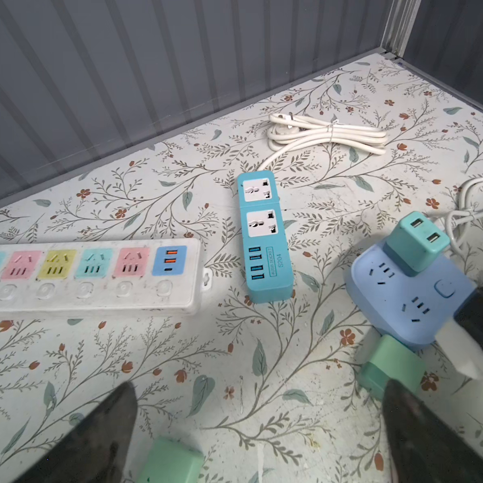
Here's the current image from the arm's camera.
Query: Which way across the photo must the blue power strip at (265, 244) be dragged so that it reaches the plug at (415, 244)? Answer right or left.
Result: Right
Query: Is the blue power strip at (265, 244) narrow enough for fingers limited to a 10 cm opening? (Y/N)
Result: Y
